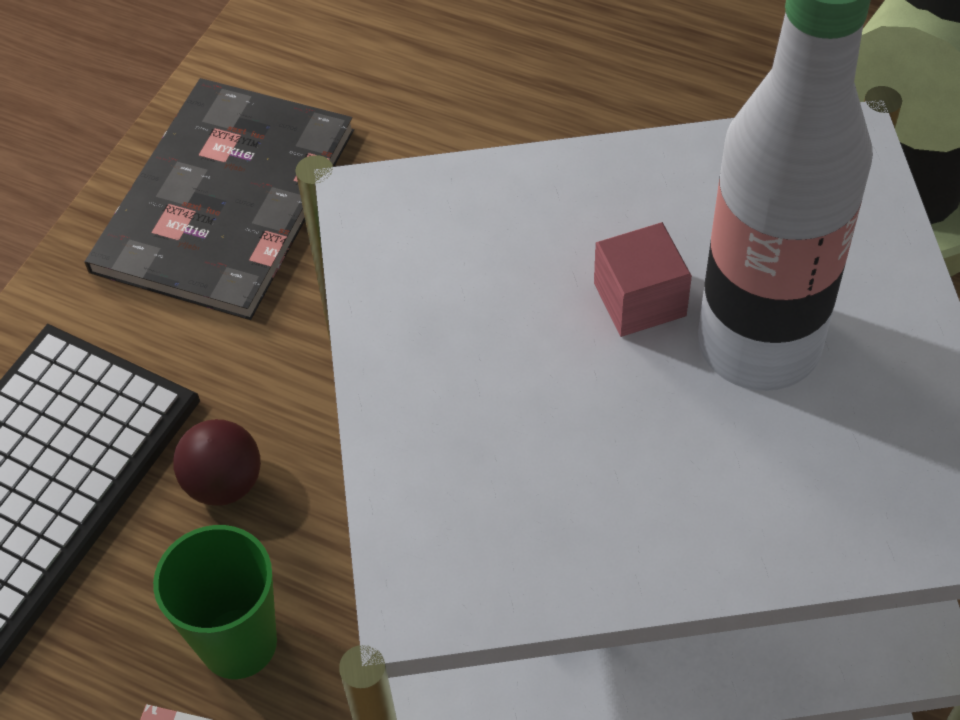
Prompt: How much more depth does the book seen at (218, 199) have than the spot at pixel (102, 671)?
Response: 7.6 in

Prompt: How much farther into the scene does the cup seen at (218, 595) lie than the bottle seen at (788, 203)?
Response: 14.0 in

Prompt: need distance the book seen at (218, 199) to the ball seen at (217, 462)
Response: 10.0 in

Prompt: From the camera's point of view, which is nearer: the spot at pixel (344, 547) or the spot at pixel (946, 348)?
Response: The spot at pixel (946, 348)

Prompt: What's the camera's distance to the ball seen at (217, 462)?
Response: 39.7 in

